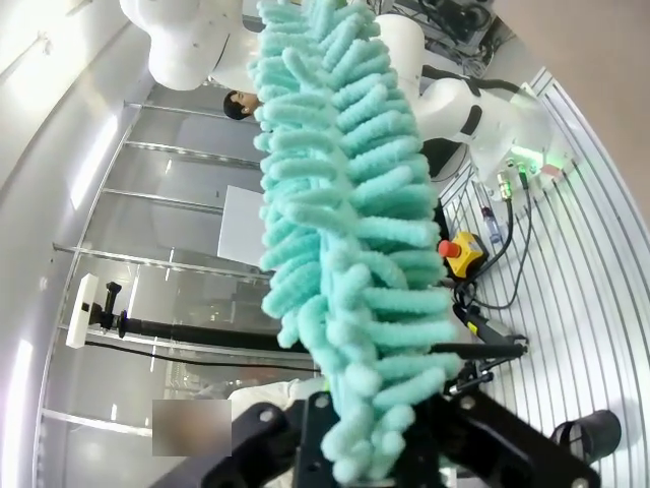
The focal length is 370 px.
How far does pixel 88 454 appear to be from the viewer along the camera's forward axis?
215.1 cm

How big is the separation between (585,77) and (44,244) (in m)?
3.187

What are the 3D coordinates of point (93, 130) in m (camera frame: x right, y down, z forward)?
(-2.049, -1.045, 2.618)

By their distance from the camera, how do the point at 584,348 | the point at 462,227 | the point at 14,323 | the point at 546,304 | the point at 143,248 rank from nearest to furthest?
1. the point at 584,348
2. the point at 546,304
3. the point at 462,227
4. the point at 14,323
5. the point at 143,248

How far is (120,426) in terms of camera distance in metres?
2.363

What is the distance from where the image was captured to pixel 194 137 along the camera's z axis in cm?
337.6

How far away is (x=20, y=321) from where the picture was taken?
2.021 metres

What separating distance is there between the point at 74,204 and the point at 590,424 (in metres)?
3.403

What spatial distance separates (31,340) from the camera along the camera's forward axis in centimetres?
214.4

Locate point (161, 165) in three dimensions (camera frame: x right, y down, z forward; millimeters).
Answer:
(-1580, -808, 3154)

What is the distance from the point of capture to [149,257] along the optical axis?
285.2 cm

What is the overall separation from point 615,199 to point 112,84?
3.599 m

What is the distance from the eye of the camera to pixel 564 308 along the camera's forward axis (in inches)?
23.21

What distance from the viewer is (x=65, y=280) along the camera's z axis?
2545mm

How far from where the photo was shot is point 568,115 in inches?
26.20

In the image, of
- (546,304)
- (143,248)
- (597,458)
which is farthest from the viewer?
(143,248)

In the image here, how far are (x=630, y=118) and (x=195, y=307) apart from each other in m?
2.997

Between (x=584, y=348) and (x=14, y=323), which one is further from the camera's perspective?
(x=14, y=323)

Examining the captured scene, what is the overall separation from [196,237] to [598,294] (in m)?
3.050

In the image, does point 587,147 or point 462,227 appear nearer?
point 587,147

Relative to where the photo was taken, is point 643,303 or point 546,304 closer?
point 643,303

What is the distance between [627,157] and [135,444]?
3226 millimetres

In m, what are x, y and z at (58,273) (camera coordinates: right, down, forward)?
(-2.240, 0.186, 2.455)
